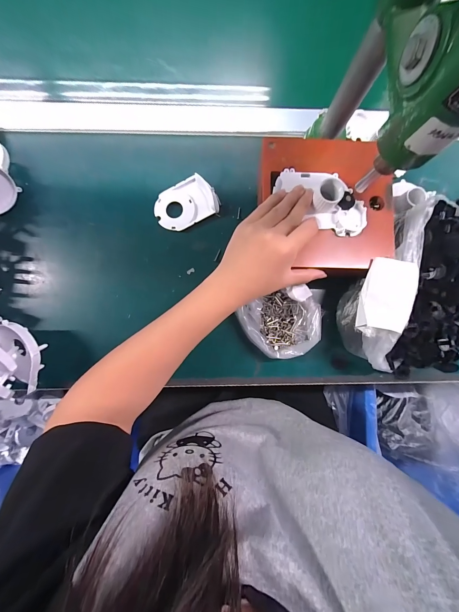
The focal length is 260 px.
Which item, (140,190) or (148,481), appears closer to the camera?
(148,481)

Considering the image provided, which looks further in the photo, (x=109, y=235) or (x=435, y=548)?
(x=109, y=235)

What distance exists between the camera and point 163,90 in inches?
14.79

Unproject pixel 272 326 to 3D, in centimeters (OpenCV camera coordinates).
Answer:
(5.7, 2.7, 34.8)

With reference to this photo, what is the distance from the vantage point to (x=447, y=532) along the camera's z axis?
0.179 meters

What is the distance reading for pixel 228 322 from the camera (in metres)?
0.346

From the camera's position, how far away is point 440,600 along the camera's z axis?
14.5 cm

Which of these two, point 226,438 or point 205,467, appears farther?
point 226,438

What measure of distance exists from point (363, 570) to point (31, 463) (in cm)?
26.4

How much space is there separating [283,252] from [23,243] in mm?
347

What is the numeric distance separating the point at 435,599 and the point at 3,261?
0.511 m

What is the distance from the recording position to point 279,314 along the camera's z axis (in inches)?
13.88

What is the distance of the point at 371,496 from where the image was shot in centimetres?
20.2

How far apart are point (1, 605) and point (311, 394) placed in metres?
0.488

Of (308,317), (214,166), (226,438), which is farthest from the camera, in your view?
(214,166)

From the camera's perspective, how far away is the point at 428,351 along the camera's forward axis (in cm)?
33.9

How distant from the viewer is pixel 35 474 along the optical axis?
0.695 ft

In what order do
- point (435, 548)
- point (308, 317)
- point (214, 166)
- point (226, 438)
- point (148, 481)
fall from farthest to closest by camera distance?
1. point (214, 166)
2. point (308, 317)
3. point (226, 438)
4. point (148, 481)
5. point (435, 548)

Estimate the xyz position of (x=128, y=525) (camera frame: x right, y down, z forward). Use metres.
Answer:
(-0.073, 0.160, 0.192)

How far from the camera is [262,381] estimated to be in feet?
1.202

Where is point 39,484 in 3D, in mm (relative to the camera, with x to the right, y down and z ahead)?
(-147, 138, 204)

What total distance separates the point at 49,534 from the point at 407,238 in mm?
418

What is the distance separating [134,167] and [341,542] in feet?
1.486
